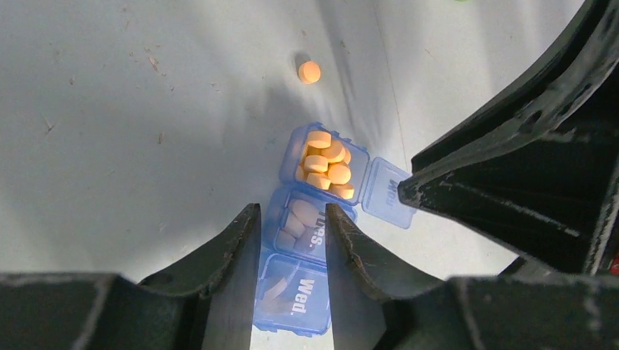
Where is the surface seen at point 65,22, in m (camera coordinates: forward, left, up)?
(0.117, 0.083, 0.052)

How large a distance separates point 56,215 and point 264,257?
0.244 feet

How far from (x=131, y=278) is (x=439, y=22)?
0.763 feet

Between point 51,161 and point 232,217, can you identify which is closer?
point 51,161

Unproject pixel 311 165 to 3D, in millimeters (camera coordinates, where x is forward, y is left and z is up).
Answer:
(152, -1, 4)

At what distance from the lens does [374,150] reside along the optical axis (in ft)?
0.660

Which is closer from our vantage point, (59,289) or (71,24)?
(59,289)

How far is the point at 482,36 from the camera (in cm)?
26.8

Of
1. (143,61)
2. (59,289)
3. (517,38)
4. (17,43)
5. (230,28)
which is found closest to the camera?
(59,289)

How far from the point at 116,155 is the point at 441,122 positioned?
0.194m

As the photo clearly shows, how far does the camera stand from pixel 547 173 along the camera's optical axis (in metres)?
0.124

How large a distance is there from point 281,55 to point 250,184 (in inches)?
2.46

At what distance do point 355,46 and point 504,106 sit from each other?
0.084m

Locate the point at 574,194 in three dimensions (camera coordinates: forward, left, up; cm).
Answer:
(12.3, -8.9, -0.7)

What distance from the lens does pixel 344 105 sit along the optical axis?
0.189m

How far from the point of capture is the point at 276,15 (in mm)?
165

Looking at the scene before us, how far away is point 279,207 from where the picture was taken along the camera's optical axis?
0.149m

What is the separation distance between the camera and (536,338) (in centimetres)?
3.1

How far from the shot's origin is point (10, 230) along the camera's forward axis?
108 millimetres

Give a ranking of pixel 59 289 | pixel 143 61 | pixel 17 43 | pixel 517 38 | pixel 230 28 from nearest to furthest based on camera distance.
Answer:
1. pixel 59 289
2. pixel 17 43
3. pixel 143 61
4. pixel 230 28
5. pixel 517 38

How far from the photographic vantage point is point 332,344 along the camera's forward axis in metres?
0.185

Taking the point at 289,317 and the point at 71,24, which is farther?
the point at 289,317
